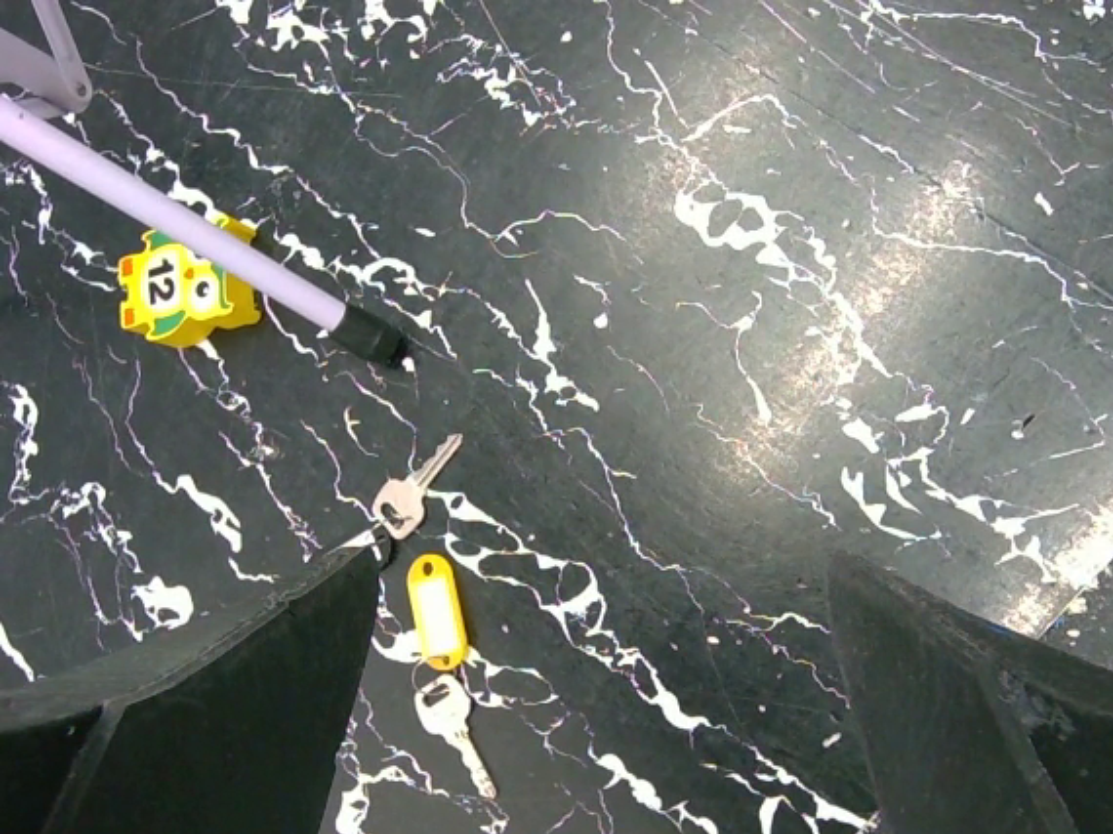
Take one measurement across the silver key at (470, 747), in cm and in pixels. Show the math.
Actual size ≈ 5.0 cm
Endpoints: (428, 684), (495, 785)
Size in pixels = √((495 - 428)² + (785 - 684)²) = 121 px
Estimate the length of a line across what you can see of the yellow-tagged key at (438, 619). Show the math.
Actual size ≈ 4.8 cm
Endpoints: (424, 555), (449, 668)
Size in pixels = √((449 - 424)² + (668 - 555)²) = 116 px
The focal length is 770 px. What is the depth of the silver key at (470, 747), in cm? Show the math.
Depth = focal length × actual size / size in pixels = 770 × 5.0 / 121 = 31.8 cm
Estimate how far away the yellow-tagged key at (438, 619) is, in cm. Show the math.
Depth = focal length × actual size / size in pixels = 770 × 4.8 / 116 = 31.9 cm
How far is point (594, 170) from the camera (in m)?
0.316
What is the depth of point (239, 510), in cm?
36.3
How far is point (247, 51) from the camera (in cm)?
38.1
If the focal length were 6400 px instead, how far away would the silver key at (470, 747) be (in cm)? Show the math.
Depth = focal length × actual size / size in pixels = 6400 × 5.0 / 121 = 264.5 cm
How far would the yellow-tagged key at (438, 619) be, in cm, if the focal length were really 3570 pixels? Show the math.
Depth = focal length × actual size / size in pixels = 3570 × 4.8 / 116 = 147.7 cm
